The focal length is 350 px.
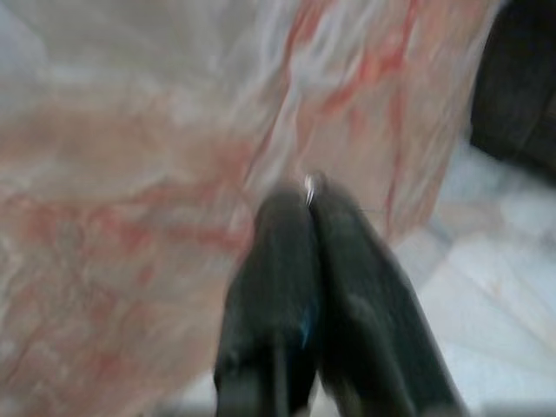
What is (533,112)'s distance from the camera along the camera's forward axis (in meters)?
0.929

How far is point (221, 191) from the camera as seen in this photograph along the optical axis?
1.145 feet

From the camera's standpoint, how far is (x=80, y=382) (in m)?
0.386

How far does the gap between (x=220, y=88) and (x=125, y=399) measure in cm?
41.0

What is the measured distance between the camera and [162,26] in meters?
0.236

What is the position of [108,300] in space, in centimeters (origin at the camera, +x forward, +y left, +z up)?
(34.2, 16.3, -9.2)

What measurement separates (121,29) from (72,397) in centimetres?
38.9

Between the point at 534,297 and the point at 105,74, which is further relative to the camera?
the point at 534,297

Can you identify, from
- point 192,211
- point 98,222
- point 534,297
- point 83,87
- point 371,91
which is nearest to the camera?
point 83,87

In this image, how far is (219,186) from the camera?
0.344 metres

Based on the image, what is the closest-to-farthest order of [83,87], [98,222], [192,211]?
[83,87] → [98,222] → [192,211]

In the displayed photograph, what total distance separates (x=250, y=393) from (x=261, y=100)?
0.937 feet

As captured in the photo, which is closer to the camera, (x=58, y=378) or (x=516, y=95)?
(x=58, y=378)

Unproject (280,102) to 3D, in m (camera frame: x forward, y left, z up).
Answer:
(0.331, -0.004, 0.097)

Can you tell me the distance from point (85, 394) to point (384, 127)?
0.480m

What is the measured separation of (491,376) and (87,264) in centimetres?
82.8

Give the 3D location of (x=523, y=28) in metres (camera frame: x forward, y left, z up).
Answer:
(0.855, -0.608, 0.435)

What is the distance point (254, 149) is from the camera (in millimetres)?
344

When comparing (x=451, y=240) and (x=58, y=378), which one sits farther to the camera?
(x=451, y=240)

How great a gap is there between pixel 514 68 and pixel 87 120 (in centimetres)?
105.5

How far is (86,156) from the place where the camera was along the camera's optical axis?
0.837 feet

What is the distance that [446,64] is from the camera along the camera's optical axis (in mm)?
455

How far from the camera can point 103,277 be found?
1.065 feet
